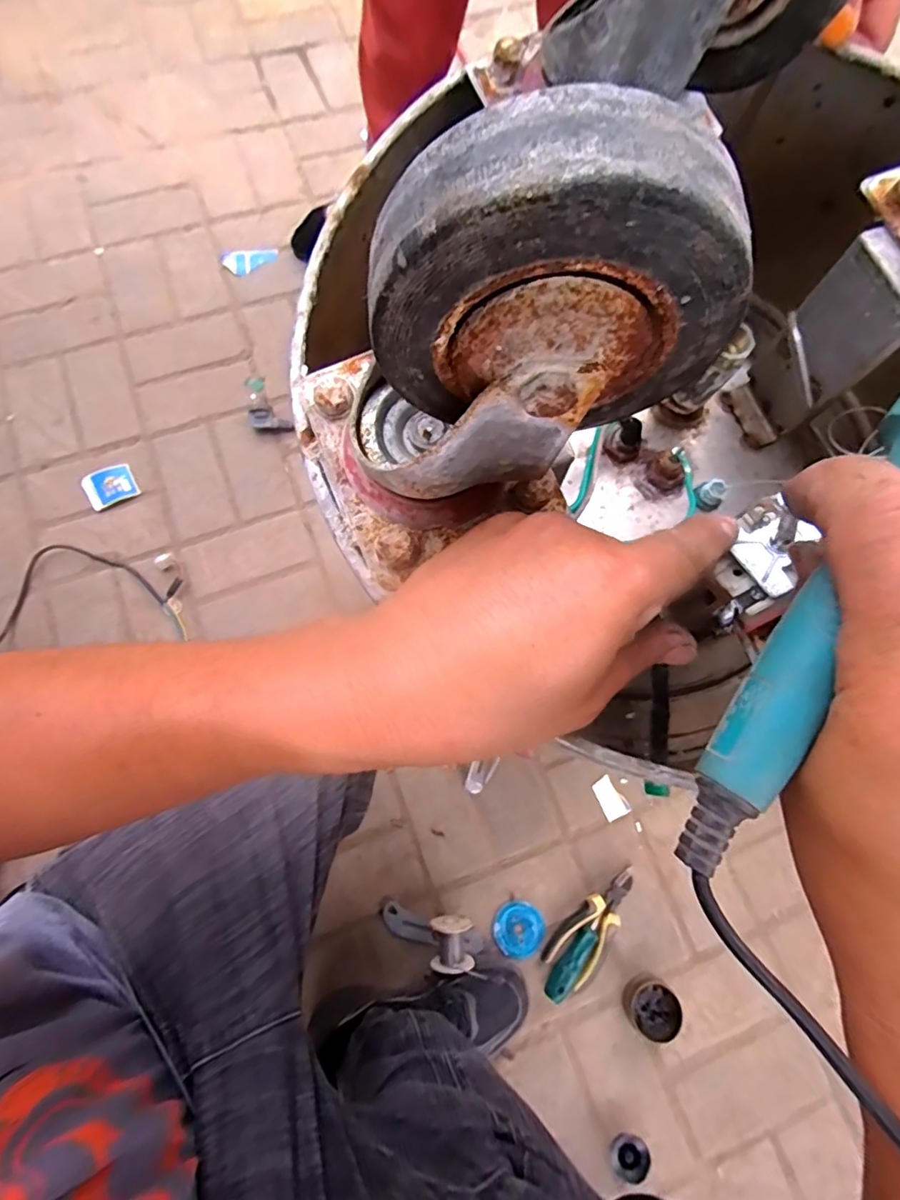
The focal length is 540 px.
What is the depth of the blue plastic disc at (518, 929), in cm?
72.2
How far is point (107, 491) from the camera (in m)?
0.865
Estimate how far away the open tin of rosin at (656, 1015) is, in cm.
69.6
